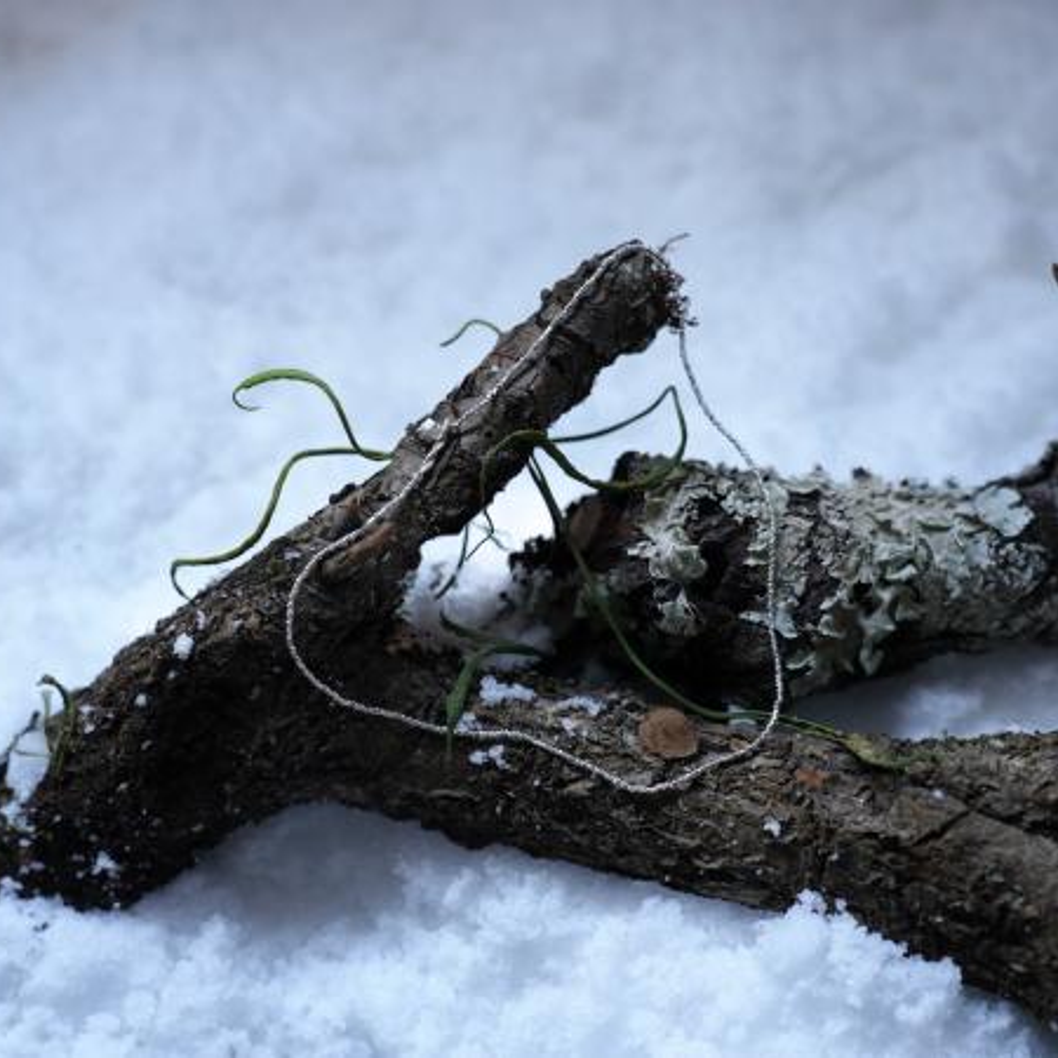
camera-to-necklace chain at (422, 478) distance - 559 millimeters
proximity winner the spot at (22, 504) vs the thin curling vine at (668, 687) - the thin curling vine at (668, 687)
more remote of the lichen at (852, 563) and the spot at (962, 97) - the spot at (962, 97)
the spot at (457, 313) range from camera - 718 millimeters
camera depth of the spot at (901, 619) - 588 millimeters
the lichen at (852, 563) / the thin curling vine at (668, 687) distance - 59 millimeters
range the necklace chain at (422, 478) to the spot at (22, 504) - 171 millimeters
